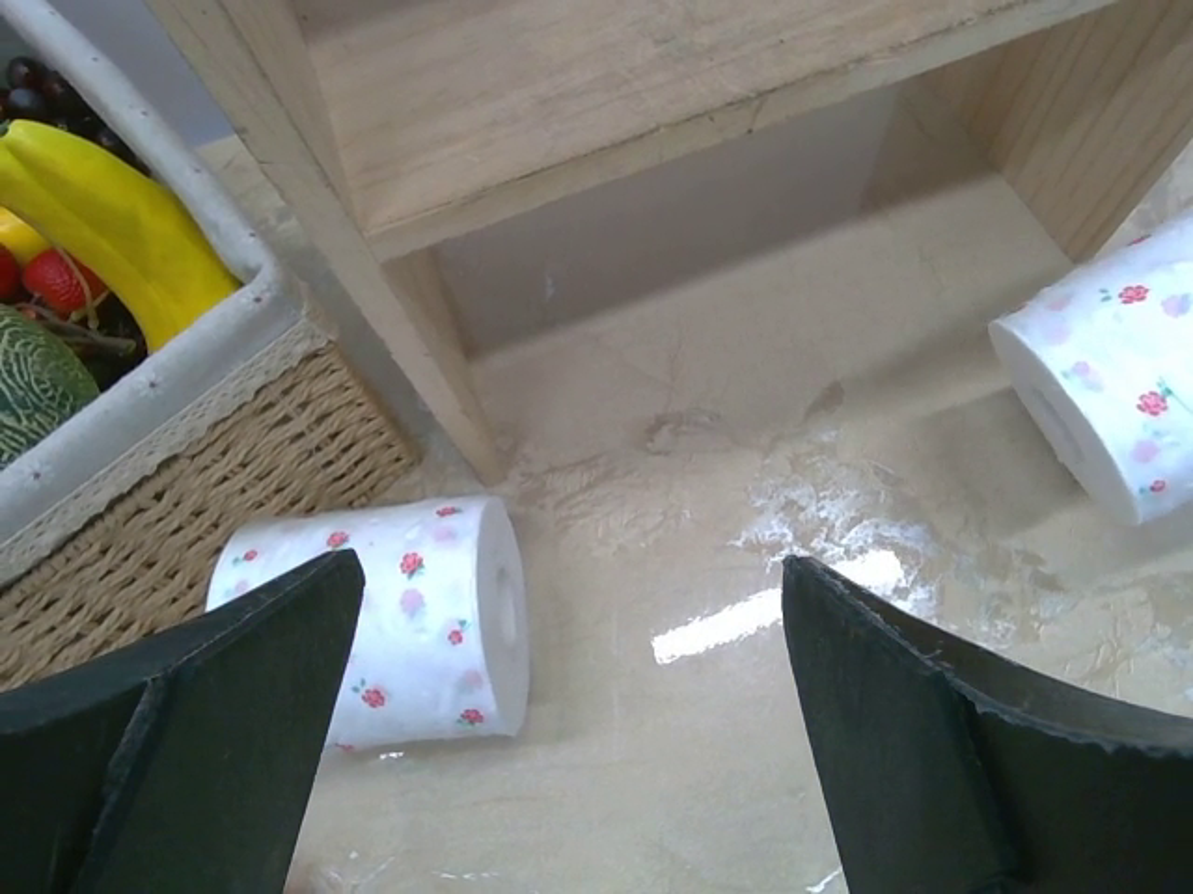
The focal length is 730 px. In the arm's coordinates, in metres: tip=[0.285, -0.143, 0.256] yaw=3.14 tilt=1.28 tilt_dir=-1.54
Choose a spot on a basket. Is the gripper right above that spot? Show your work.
Basket: pixel (308, 446)
Where the gripper would land: (639, 703)
Offset right in the picture ≈ -0.152 m
Offset up in the picture ≈ 0.112 m
Picture right, in the arm's axes = (cos(yaw), sin(yaw)) = (cos(3.14), sin(3.14)) = (-1.000, 0.002)
Picture up, in the arm's axes = (-sin(yaw), cos(yaw)) = (-0.002, -1.000)
Move = offset right × picture right + offset up × picture up = -0.152 × (-1.000, 0.002) + 0.112 × (-0.002, -1.000) = (0.152, -0.112) m
New position = tip + move = (0.285, -0.143) + (0.152, -0.112) = (0.437, -0.255) m
Length of the move = √(0.152² + (-0.112)²) = 0.189 m
Lined up (within 0.02 m)? 0.189 ≥ 0.02, so no
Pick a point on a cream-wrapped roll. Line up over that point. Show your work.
Cream-wrapped roll: pixel (440, 647)
Where the gripper would land: (639, 703)
Offset right in the picture ≈ -0.072 m
Offset up in the picture ≈ 0.012 m
Picture right, in the arm's axes = (cos(yaw), sin(yaw)) = (cos(3.14), sin(3.14)) = (-1.000, 0.002)
Picture up, in the arm's axes = (-sin(yaw), cos(yaw)) = (-0.002, -1.000)
Move = offset right × picture right + offset up × picture up = -0.072 × (-1.000, 0.002) + 0.012 × (-0.002, -1.000) = (0.072, -0.012) m
New position = tip + move = (0.285, -0.143) + (0.072, -0.012) = (0.357, -0.155) m
Length of the move = √(0.072² + (-0.012)²) = 0.073 m
Lined up already (within 0.02 m)? 0.073 ≥ 0.02, so no
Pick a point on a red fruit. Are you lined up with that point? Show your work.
Red fruit: pixel (68, 287)
Where the gripper would land: (639, 703)
Offset right in the picture ≈ -0.287 m
Offset up in the picture ≈ 0.199 m
Picture right, in the arm's axes = (cos(yaw), sin(yaw)) = (cos(3.14), sin(3.14)) = (-1.000, 0.002)
Picture up, in the arm's axes = (-sin(yaw), cos(yaw)) = (-0.002, -1.000)
Move = offset right × picture right + offset up × picture up = -0.287 × (-1.000, 0.002) + 0.199 × (-0.002, -1.000) = (0.287, -0.200) m
New position = tip + move = (0.285, -0.143) + (0.287, -0.200) = (0.572, -0.343) m
Length of the move = √(0.287² + (-0.200)²) = 0.350 m
Lined up (within 0.02 m)? 0.350 ≥ 0.02, so no
